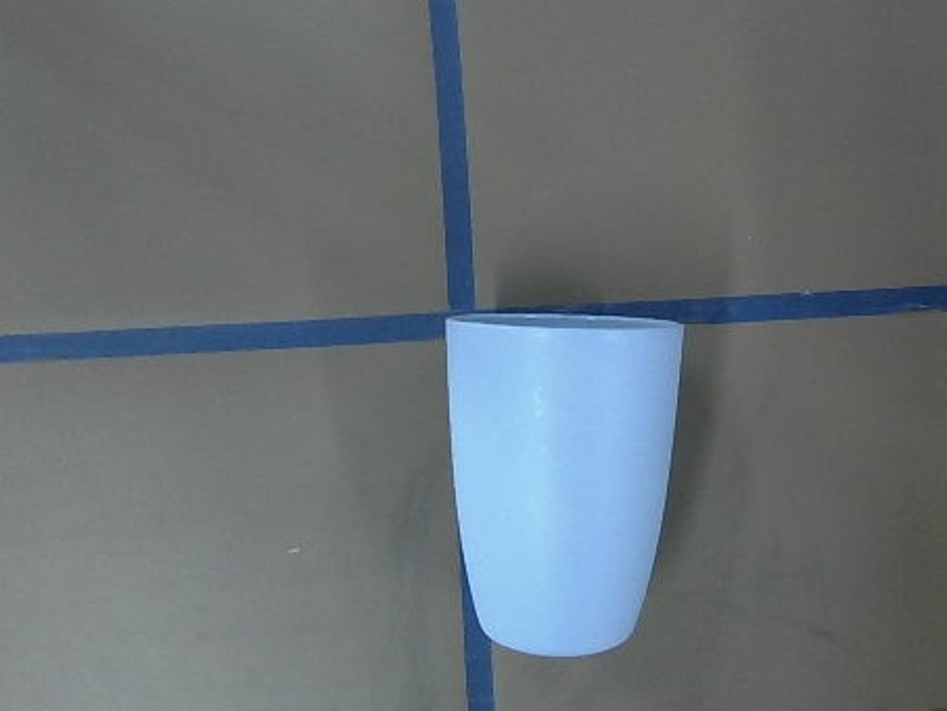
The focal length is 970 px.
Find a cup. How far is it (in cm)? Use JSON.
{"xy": [563, 398], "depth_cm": 28.7}
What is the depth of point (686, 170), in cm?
36.0
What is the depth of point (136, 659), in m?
0.358
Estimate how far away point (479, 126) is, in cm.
35.7
